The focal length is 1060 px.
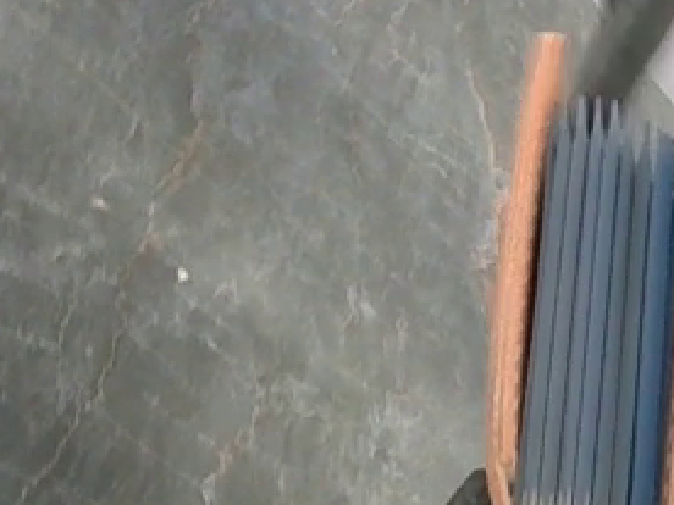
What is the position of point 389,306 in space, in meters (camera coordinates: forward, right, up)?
(0.319, 0.016, -0.016)

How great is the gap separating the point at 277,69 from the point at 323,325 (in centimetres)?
9.0

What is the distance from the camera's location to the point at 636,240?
0.378 ft

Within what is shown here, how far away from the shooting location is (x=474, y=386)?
12.90 inches

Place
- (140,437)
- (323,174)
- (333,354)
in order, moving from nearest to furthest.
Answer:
(140,437) < (333,354) < (323,174)

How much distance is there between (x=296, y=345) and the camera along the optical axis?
28.3cm

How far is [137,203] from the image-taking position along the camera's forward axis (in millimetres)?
272

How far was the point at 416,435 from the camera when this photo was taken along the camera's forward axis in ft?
0.975

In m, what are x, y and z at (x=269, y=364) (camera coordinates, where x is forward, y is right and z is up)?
(0.273, -0.016, -0.028)

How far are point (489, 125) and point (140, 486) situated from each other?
240 millimetres

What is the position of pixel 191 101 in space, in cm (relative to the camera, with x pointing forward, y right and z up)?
(30.5, -3.6, 4.0)

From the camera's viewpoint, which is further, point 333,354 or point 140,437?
point 333,354

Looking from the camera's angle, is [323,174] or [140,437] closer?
[140,437]

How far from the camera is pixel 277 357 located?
0.276 m

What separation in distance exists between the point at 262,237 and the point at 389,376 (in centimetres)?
5.1

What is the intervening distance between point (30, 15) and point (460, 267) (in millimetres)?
148

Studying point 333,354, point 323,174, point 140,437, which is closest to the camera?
point 140,437

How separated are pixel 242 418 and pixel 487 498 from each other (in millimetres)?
141

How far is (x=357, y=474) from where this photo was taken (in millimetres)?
273

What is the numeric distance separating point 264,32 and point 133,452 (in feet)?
0.523

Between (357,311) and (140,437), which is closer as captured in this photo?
(140,437)

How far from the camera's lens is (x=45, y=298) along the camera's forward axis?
0.785ft

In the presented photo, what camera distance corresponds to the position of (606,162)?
0.119 meters
